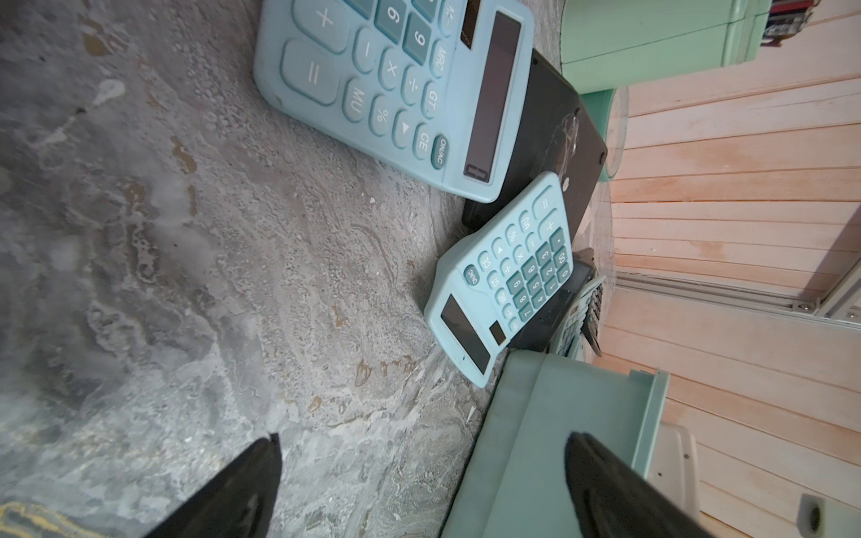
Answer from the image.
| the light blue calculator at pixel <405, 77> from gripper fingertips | 15 cm |
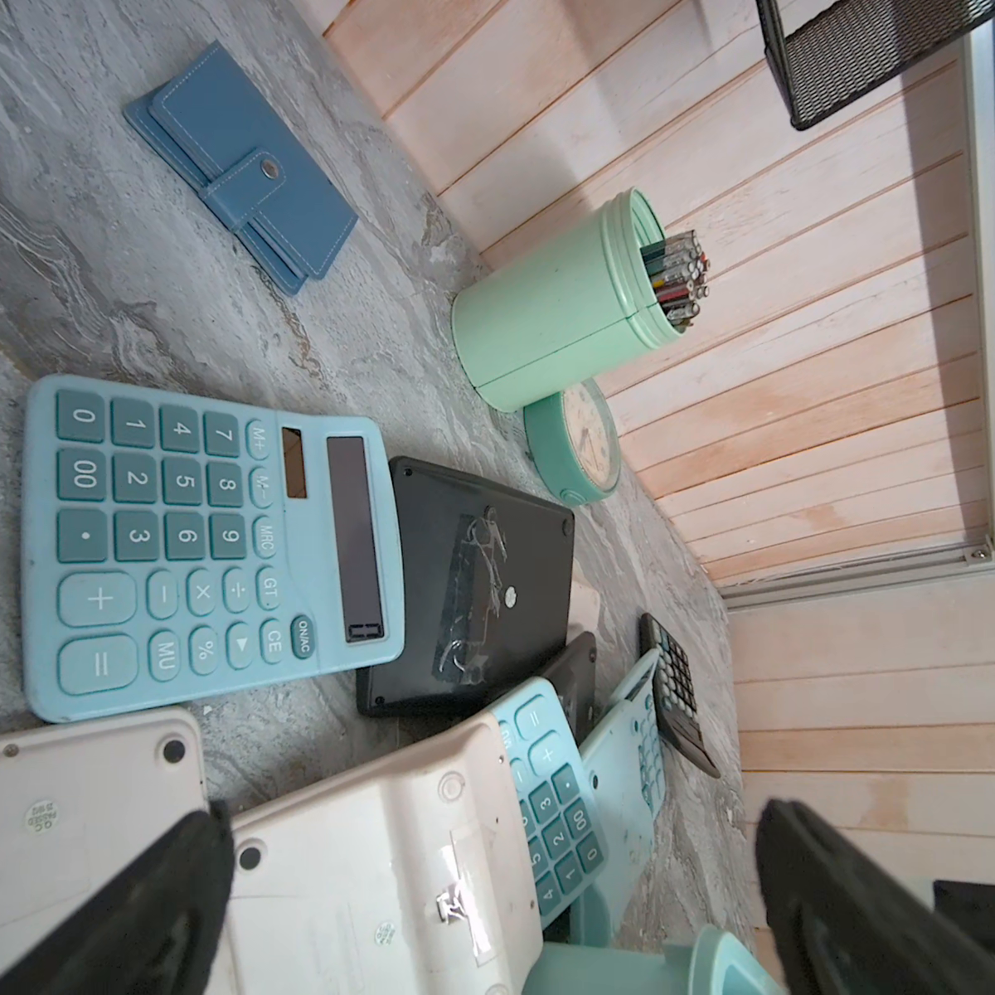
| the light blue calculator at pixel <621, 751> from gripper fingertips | 32 cm |
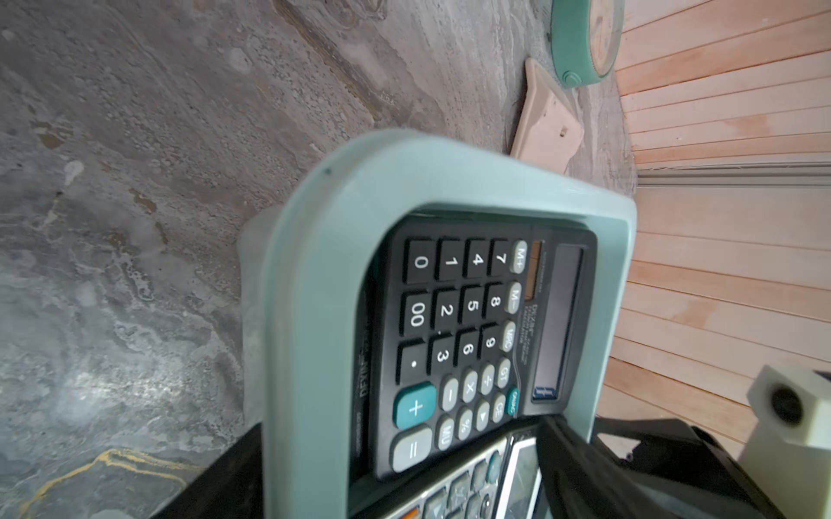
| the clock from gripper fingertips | 41 cm |
